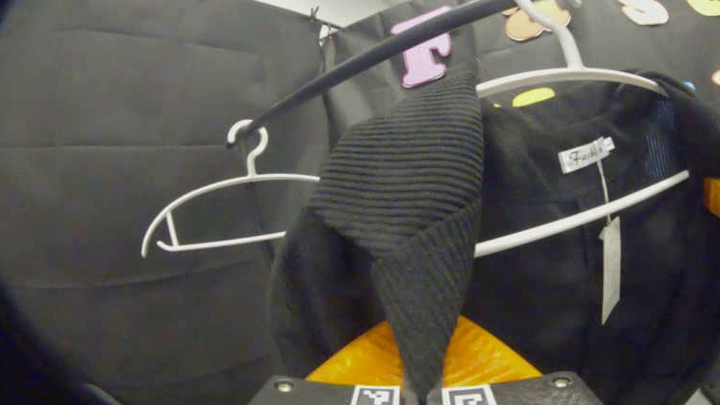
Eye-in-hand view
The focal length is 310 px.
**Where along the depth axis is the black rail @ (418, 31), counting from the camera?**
About 22.1 cm

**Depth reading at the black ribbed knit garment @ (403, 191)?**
About 10.4 cm

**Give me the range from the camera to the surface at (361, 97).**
About 116.7 cm

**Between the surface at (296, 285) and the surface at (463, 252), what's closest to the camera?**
The surface at (463, 252)

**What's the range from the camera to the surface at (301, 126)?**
About 115.1 cm

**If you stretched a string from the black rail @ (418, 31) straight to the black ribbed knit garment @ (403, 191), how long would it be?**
About 20.2 cm

